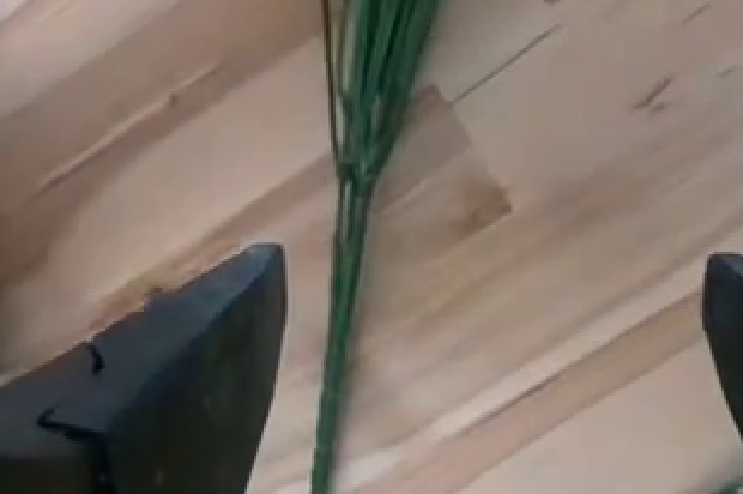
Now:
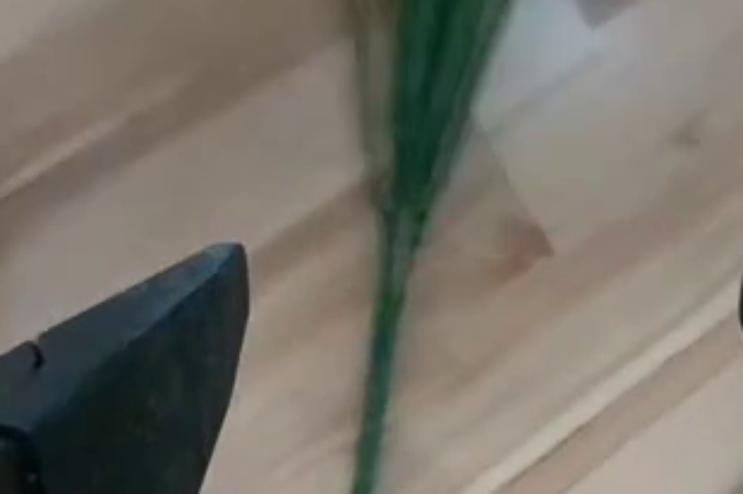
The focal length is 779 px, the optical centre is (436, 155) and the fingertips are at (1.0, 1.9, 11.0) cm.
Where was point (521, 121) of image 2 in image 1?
[482, 90]
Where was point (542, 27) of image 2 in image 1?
[500, 6]
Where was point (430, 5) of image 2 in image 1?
[363, 10]
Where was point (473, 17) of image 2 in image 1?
[407, 10]
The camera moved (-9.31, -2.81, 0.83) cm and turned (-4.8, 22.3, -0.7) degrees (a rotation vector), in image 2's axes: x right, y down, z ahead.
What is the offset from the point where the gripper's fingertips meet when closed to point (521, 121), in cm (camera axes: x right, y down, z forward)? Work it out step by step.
In image 1: (482, 90)
Lens distortion: small
Corrected for the turn = (482, 90) rotated by (4.8, -22.3, 0.7) degrees = (169, 16)
Shift in x = 169 - 521 = -352 px
Pixels from centre = 169 - 436 = -267 px
Depth = (focal length * move right - pixels from centre * move ahead) / shift = (779 * (-9.31) - (-267) * 0.83) / (-352) = (-7252.49 - (-221.61)) / (-352) = -7030.88 / (-352) = 20.0 cm
Right of the camera = (x - centre x) * depth / focal length = (521 - 436) * 20.0 / 779 = 2.2 cm
Down from the camera = (y - centre y) * depth / focal length = (121 - 155) * 20.0 / 779 = -0.9 cm
From the fingertips = (right, down, depth) - fingertips = (2.2, -0.9, 20.0) - (1.0, 1.9, 11.0) = (1.2, -2.8, 9.0) cm
Between the fingers? no
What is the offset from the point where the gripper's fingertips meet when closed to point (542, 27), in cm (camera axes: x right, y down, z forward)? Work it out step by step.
In image 1: (500, 6)
Lens distortion: small
Corrected for the turn = (500, 6) rotated by (4.8, -22.3, 0.7) degrees = (189, -73)
Shift in x = 189 - 542 = -353 px
Pixels from centre = 189 - 436 = -247 px
Depth = (focal length * move right - pixels from centre * move ahead) / shift = (779 * (-9.31) - (-247) * 0.83) / (-353) = (-7252.49 - (-205.01)) / (-353) = -7047.48 / (-353) = 20.0 cm
Right of the camera = (x - centre x) * depth / focal length = (542 - 436) * 20.0 / 779 = 2.7 cm
Down from the camera = (y - centre y) * depth / focal length = (27 - 155) * 20.0 / 779 = -3.3 cm
From the fingertips = (right, down, depth) - fingertips = (2.7, -3.3, 20.0) - (1.0, 1.9, 11.0) = (1.7, -5.2, 9.0) cm
Between the fingers? no
